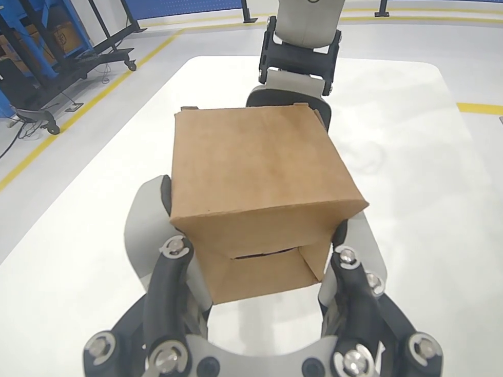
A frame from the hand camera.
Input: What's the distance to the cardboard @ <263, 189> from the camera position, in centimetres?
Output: 10.0 centimetres.
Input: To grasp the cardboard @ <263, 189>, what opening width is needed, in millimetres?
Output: 77 millimetres.
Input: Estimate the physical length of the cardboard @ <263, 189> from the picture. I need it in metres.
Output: 0.112 metres.
